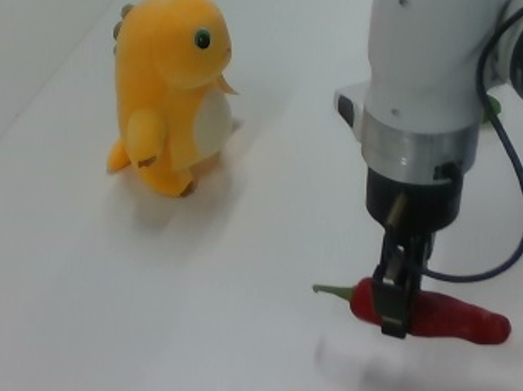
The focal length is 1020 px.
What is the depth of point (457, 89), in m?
0.716
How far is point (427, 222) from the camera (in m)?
0.791
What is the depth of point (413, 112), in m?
0.731
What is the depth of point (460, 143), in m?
0.746
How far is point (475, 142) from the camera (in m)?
0.762
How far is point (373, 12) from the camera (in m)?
0.725
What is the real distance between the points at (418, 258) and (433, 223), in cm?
4.7
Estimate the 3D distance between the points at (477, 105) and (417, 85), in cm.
5.8
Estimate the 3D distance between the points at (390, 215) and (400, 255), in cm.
3.8
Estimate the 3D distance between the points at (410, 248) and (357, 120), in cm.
11.1
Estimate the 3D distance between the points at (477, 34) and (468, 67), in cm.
2.5
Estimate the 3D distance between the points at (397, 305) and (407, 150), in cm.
14.2
